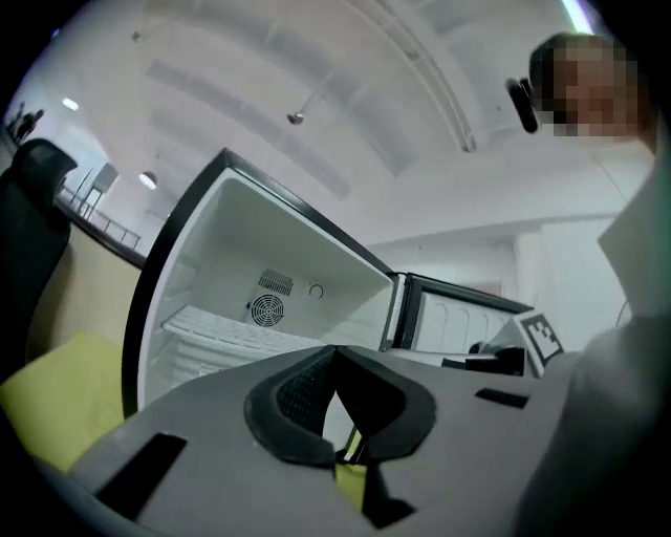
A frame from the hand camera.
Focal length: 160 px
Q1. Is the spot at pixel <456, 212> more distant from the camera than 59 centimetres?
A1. Yes

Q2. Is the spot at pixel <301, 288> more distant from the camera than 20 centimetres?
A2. Yes

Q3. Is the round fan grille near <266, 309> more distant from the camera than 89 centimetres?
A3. No

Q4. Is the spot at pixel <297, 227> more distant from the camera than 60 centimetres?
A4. No

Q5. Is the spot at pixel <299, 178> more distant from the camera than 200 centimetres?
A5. Yes

